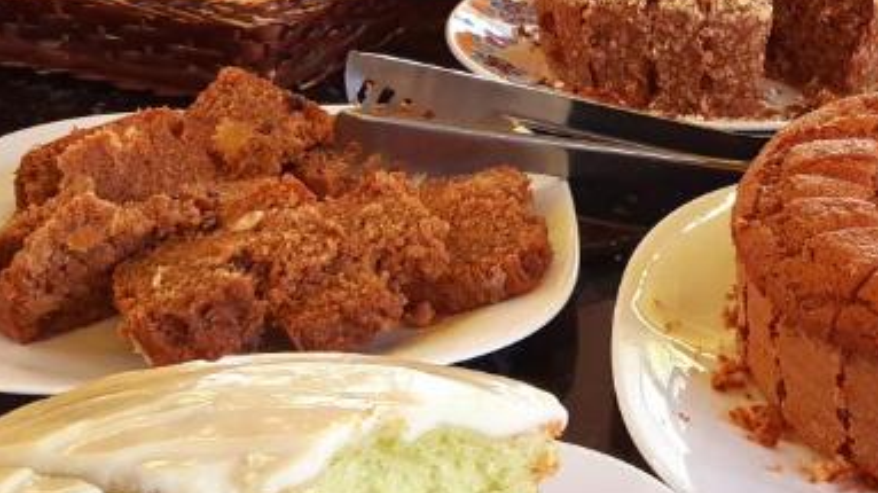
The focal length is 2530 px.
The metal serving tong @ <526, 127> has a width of 4 centimetres.
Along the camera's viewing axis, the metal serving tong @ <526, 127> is 112 centimetres out.
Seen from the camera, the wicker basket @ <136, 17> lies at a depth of 116 centimetres.
